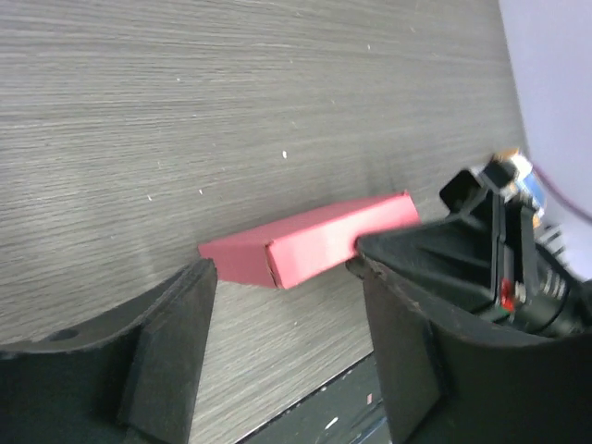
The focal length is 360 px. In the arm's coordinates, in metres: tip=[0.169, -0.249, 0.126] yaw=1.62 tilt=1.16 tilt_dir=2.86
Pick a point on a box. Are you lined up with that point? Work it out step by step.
Box: pixel (280, 253)
Going straight down, the gripper lands at: (187, 275)
Error right in the image ≈ 0.020 m
Error up in the image ≈ 0.009 m
Image right, in the arm's axes = (cos(yaw), sin(yaw)) = (cos(1.62), sin(1.62)) = (-0.049, 0.999)
Image up, in the arm's axes = (-sin(yaw), cos(yaw)) = (-0.999, -0.049)
Move = error right · image right + error up · image up = 0.020 · (-0.049, 0.999) + 0.009 · (-0.999, -0.049) = (-0.010, 0.020) m
Target = tip + move = (0.169, -0.249) + (-0.010, 0.020) = (0.159, -0.229) m
Distance to move = √((-0.010)² + 0.020²) = 0.022 m
Lined up (within 0.02 m)? 0.022 ≥ 0.02, so no
